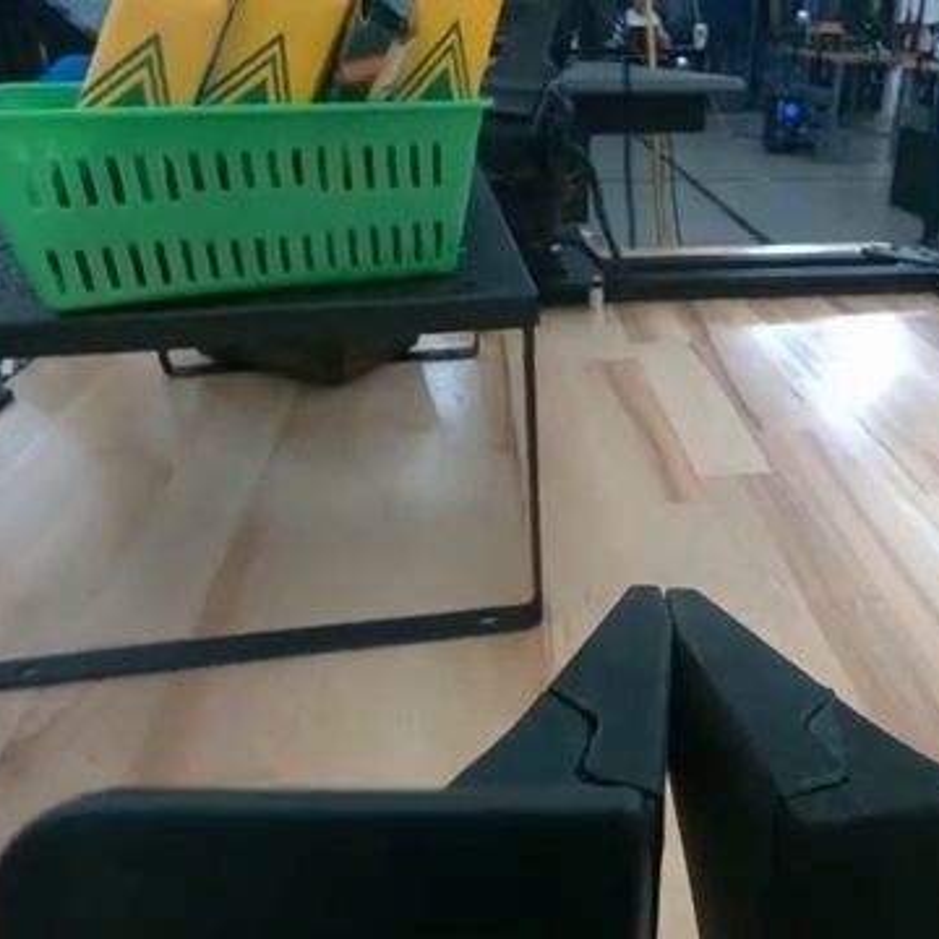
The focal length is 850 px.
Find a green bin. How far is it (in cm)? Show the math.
Pixel: (160, 204)
Edge pixels: (196, 295), (203, 108)
Size in the image = sqrt((203 - 196)^2 + (295 - 108)^2) = 187 px
True size ≈ 5.5 cm
Distance = focal length * true size / size in the image = 850 * 5.5 / 187 = 25.0 cm
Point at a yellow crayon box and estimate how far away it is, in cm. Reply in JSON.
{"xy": [160, 37], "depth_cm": 22.7}
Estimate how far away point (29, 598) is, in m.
0.352
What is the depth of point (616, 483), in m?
0.446
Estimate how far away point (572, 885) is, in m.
0.034
